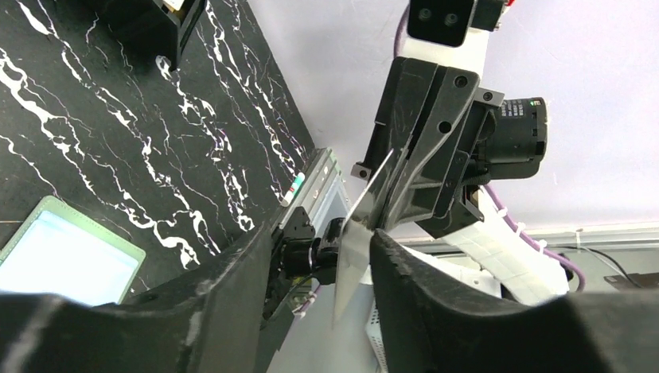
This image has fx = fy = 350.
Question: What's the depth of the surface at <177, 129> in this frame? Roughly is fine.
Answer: Roughly 0.41 meters.

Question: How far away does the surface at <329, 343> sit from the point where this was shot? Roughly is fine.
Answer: Approximately 0.65 meters.

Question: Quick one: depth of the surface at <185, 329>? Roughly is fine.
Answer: Estimated at 0.06 meters.

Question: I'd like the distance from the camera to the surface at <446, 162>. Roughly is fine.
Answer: I'd estimate 0.23 meters.

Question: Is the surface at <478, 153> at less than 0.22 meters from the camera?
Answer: No.

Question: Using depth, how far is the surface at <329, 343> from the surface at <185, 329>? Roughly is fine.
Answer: ~0.66 meters

